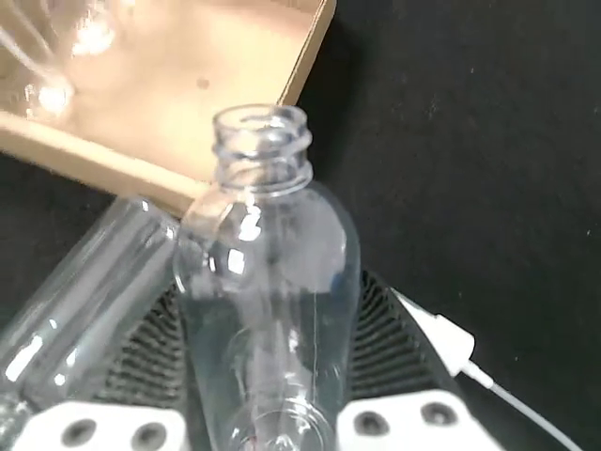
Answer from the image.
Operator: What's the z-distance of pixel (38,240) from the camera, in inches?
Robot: 8.1 in.
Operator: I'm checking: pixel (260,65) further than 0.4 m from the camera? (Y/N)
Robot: N.
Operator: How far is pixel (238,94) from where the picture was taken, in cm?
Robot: 22.8 cm.
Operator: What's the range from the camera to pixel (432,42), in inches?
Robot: 9.4 in.
